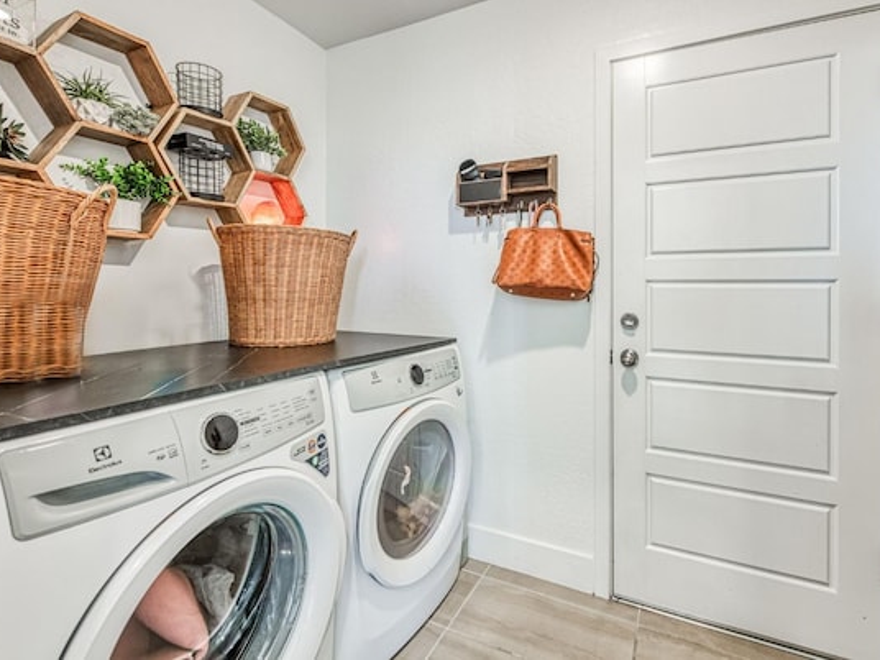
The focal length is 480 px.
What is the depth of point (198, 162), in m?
1.78
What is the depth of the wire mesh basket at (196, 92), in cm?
178.1
